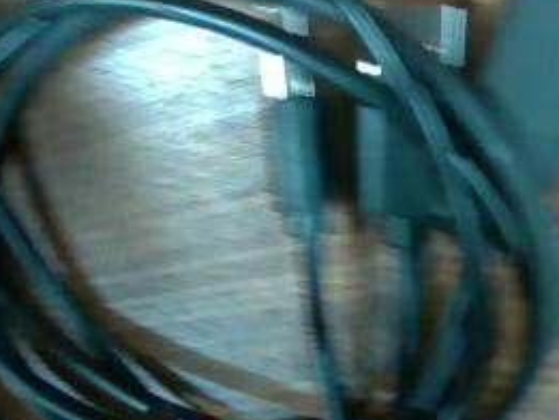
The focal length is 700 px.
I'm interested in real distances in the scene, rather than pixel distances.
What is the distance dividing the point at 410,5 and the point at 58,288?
0.08 meters

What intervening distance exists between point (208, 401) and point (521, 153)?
2.80 inches

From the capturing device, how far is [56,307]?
128 mm

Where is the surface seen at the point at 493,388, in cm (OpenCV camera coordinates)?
(3.4, 2.8, 11.0)

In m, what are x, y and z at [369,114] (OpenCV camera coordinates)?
(0.012, -0.013, 0.094)

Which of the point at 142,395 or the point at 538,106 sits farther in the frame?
the point at 142,395

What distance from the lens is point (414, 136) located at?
9.4 centimetres

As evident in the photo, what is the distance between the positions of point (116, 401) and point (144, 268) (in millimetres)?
27

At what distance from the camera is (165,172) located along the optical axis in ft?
0.38

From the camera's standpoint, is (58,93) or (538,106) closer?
(538,106)

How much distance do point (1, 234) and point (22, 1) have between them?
4.1 centimetres

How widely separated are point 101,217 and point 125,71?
0.086 ft

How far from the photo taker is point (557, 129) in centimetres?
9.3

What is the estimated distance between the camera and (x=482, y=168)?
94 millimetres

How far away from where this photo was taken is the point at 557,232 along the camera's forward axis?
102mm

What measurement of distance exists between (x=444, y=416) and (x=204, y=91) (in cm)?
6.4

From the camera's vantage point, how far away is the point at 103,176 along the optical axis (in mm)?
120

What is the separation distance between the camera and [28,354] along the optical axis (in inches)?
5.25

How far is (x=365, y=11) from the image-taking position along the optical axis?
9.0 cm

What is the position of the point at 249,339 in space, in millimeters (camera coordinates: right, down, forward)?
(-5, 22, 122)

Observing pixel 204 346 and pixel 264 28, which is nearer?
pixel 264 28
